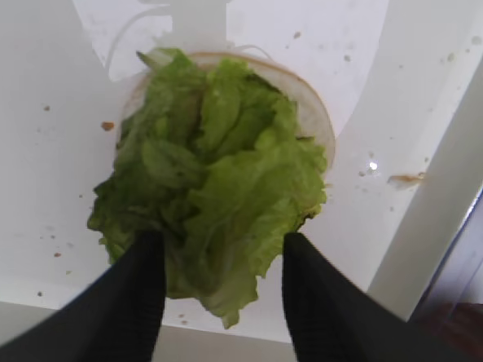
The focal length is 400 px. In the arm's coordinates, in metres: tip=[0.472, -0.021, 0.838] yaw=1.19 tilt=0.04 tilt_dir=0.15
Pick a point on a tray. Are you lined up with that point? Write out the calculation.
Tray: at (28, 134)
Going straight down, the gripper lands at: (220, 172)
Gap right in the picture ~ -0.079 m
Gap up in the picture ~ 0.019 m
Picture right, in the arm's axes = (cos(yaw), sin(yaw)) = (cos(1.19), sin(1.19)) = (0.372, 0.928)
Picture up, in the arm's axes = (-sin(yaw), cos(yaw)) = (-0.928, 0.372)
Move = gap right * picture right + gap up * picture up = -0.079 * (0.372, 0.928) + 0.019 * (-0.928, 0.372) = (-0.047, -0.066) m
Goal = tip + move = (0.472, -0.021) + (-0.047, -0.066) = (0.425, -0.087) m
Distance to move = sqrt((-0.047)**2 + (-0.066)**2) = 0.081 m
Lined up (within 0.02 m)? 0.081 >= 0.02, so no
